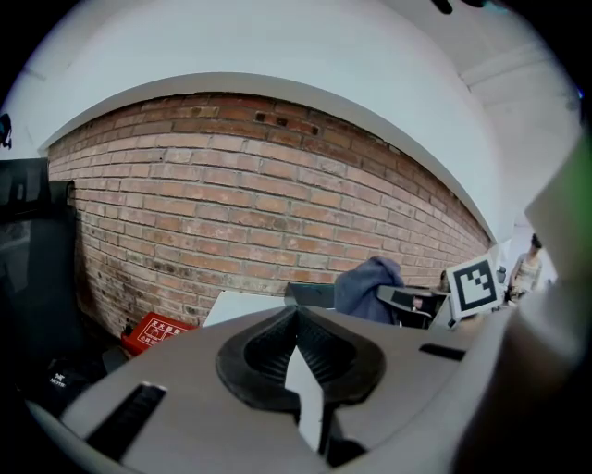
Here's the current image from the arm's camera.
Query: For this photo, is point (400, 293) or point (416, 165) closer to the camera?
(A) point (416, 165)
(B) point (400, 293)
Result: (B) point (400, 293)
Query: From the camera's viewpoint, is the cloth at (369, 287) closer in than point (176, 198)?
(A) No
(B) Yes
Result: (B) Yes
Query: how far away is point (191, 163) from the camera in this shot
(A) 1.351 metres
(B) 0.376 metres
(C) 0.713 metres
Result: (B) 0.376 metres
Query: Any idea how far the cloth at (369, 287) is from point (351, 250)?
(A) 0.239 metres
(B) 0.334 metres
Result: (B) 0.334 metres
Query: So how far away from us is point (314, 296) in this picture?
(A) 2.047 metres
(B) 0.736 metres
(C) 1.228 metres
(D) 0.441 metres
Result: (D) 0.441 metres
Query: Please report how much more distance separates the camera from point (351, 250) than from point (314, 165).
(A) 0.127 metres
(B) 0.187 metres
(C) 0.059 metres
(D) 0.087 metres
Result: (D) 0.087 metres
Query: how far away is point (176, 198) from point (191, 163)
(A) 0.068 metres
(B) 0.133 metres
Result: (B) 0.133 metres
